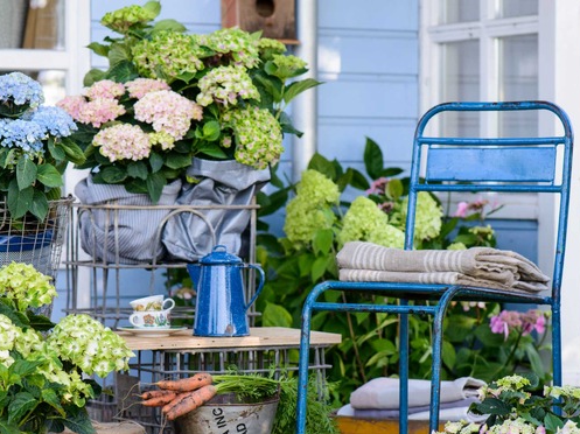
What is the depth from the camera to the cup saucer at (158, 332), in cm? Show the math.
Edge pixels: (116, 331), (190, 332)
Actual size across the view: about 20.6 cm
Size in the image = sqrt((190 - 116)^2 + (332 - 331)^2) = 74 px
Focal length: about 2740 px
Distance = focal length * actual size / size in the image = 2740 * 20.6 / 74 = 762.8 cm
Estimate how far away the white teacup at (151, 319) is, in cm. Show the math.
Edge pixels: (128, 319), (169, 319)
Actual size across the view: about 11.6 cm
Size in the image = 169 - 128 = 41 px
Distance = focal length * actual size / size in the image = 2740 * 11.6 / 41 = 775.2 cm
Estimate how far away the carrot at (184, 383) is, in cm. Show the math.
Edge pixels: (158, 388), (212, 377)
Actual size across the view: about 13.6 cm
Size in the image = sqrt((212 - 158)^2 + (388 - 377)^2) = 55 px
Distance = focal length * actual size / size in the image = 2740 * 13.6 / 55 = 677.5 cm
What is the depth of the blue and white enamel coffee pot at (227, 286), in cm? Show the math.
Edge pixels: (221, 245), (221, 337)
Actual size across the view: about 25.5 cm
Size in the image = 337 - 245 = 92 px
Distance = focal length * actual size / size in the image = 2740 * 25.5 / 92 = 759.5 cm
